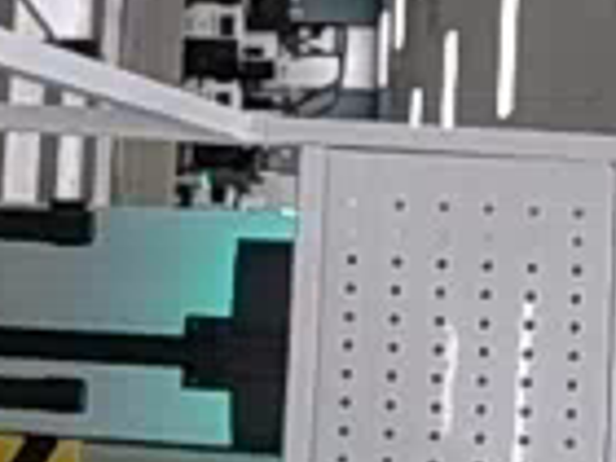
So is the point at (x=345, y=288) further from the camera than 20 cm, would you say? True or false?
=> True
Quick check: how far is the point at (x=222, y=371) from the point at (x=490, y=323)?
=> 92.7 cm
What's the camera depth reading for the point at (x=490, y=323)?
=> 54.6 cm
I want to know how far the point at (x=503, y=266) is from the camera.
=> 55.1 cm
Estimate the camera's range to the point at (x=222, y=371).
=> 142.9 cm
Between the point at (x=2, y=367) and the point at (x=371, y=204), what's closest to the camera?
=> The point at (x=371, y=204)
